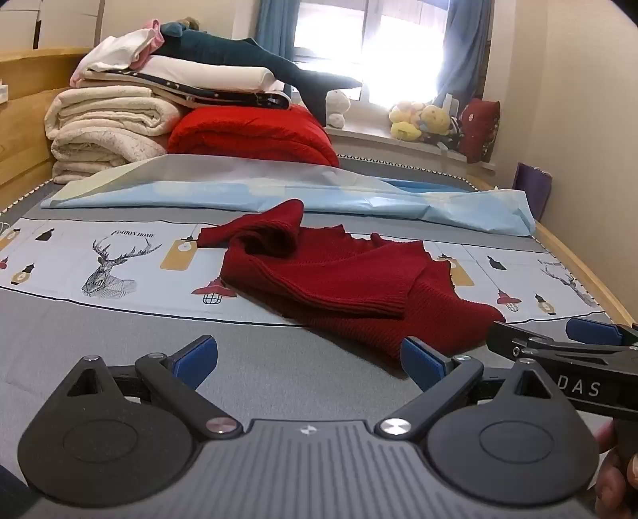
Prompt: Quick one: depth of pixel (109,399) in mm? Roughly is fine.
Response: 61 millimeters

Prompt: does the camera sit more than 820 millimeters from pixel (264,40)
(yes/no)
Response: yes

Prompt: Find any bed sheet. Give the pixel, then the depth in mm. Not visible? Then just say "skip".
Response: (119,339), 370 millimeters

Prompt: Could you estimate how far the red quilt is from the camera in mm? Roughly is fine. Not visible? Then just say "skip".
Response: 826 millimeters

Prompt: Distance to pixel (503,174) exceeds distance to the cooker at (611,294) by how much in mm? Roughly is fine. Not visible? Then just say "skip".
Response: skip

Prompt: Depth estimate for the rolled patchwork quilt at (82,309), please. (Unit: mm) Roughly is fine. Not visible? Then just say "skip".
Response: skip

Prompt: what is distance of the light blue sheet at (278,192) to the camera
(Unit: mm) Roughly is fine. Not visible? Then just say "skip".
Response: 863 millimeters

